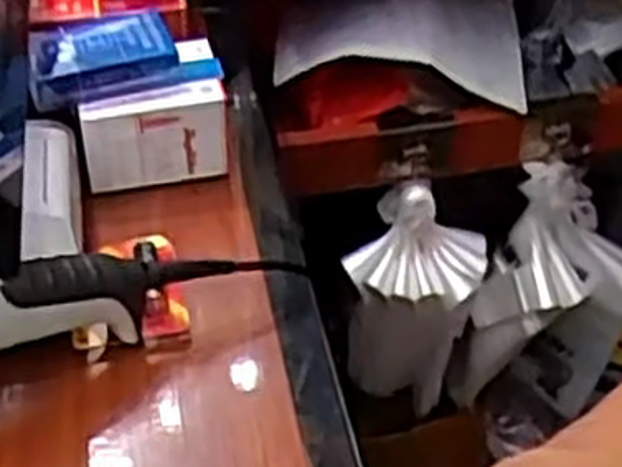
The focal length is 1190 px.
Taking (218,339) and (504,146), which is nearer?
(218,339)

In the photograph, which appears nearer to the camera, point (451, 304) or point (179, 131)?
point (179, 131)

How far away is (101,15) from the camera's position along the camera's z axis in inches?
30.35

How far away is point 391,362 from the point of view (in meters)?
1.176

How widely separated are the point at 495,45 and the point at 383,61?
15.2 cm

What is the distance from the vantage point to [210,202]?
0.734 metres

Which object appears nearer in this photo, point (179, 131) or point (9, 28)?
point (179, 131)

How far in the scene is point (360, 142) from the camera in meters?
1.060

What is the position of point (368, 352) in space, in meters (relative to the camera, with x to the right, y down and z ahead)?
(0.056, 0.116, 1.161)

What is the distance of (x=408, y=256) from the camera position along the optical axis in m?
1.105

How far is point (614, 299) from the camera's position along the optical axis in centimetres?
115.1

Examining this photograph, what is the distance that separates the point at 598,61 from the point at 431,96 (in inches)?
7.28

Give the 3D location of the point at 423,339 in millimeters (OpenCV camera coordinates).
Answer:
(107, 101, 1144)

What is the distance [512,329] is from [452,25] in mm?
302

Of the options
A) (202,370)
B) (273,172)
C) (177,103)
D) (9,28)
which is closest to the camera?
(202,370)

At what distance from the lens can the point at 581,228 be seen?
44.97 inches

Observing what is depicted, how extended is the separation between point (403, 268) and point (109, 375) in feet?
1.681

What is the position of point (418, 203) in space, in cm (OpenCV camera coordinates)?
(9.8, -2.7, 110.6)

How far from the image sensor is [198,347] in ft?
2.132

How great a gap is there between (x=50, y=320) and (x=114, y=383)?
0.069 metres

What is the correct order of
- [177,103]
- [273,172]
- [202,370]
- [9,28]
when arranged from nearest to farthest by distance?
[202,370]
[177,103]
[9,28]
[273,172]

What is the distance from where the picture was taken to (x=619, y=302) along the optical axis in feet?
3.774

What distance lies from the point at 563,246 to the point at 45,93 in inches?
23.93
